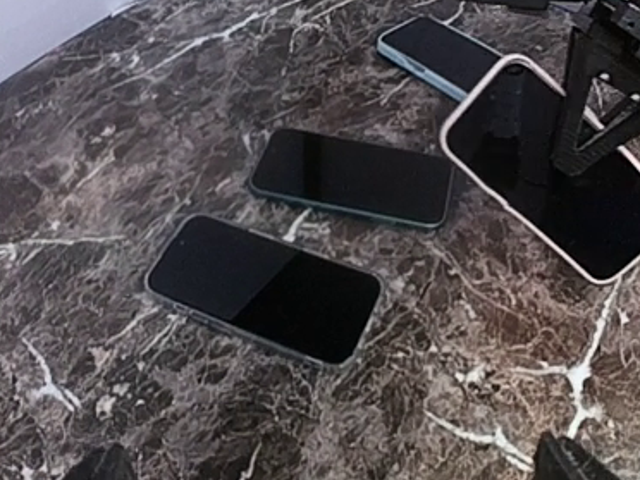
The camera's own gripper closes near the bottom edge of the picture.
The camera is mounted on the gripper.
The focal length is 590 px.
Laterally, the dark phone near (604, 215) lies away from the gripper tips by sixteen centimetres right.
Counting only the direction the gripper points, the dark phone near (604, 215) is ahead of the jaw tips by twenty-two centimetres.
